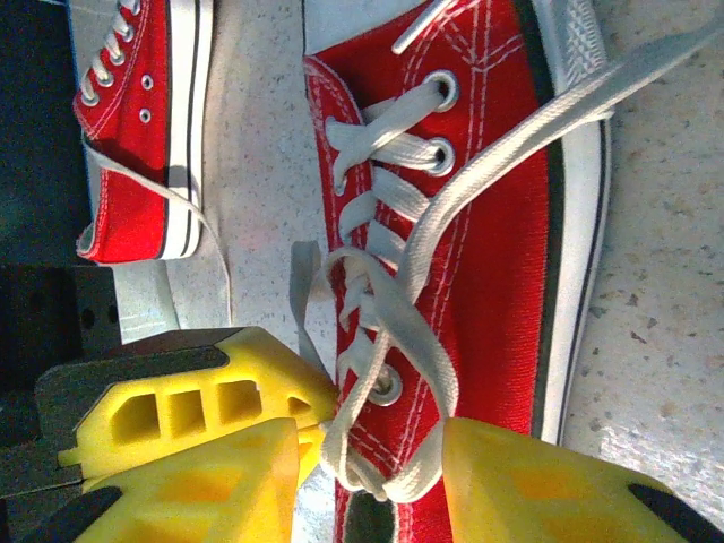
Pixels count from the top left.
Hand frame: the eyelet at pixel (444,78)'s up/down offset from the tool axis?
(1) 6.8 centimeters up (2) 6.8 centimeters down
(1)
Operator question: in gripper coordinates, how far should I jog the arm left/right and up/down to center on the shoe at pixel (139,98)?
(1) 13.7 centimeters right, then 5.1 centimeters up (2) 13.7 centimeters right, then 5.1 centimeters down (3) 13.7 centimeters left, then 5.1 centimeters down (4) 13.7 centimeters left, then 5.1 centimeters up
(4)
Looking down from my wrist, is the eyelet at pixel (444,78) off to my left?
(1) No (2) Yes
(1)
